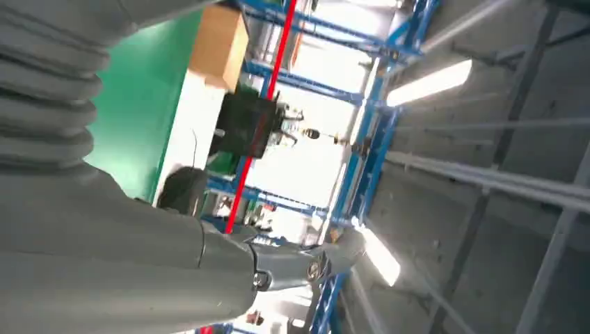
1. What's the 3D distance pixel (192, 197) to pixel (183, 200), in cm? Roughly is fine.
4 centimeters
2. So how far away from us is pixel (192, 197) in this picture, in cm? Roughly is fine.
109 centimeters
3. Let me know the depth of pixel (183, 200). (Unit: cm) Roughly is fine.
106 centimeters
